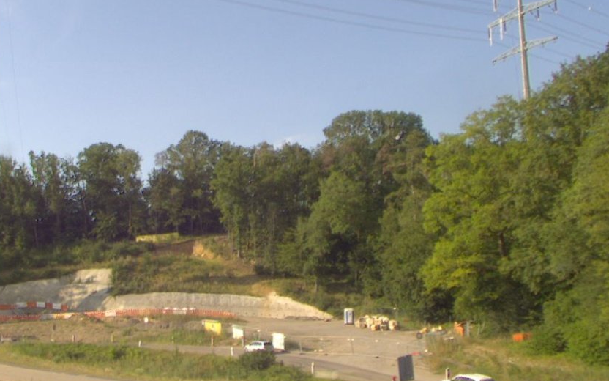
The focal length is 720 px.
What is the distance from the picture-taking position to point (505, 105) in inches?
3368

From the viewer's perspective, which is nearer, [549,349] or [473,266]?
[549,349]

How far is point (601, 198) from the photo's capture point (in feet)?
164

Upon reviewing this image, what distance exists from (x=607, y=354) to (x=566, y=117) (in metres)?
21.5

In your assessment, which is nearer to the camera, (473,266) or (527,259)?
(527,259)

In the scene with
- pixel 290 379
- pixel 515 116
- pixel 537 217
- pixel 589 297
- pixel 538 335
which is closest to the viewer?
pixel 589 297

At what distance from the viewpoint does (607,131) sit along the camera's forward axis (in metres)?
57.6

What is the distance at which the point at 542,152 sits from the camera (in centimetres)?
7101

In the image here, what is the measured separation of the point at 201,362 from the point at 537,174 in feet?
126

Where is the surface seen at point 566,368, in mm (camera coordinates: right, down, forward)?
(19849, 13424, 59505)

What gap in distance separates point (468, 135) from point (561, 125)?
10.8 m

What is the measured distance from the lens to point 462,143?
81085 mm

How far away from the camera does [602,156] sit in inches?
2290

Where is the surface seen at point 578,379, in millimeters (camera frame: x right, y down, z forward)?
(18859, 12954, 54176)

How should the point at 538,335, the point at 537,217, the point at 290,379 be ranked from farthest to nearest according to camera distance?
1. the point at 537,217
2. the point at 538,335
3. the point at 290,379

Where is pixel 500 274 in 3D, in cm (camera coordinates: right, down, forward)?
(2034, 888, 8184)

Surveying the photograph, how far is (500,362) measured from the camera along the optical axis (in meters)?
65.5

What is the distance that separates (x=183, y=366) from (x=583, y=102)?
45.4 metres

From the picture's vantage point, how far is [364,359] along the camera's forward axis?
7516 centimetres

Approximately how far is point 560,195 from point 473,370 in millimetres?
17242

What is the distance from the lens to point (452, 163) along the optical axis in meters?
79.2

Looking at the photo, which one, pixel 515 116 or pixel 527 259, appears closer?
pixel 527 259

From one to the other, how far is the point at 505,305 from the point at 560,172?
15163 millimetres
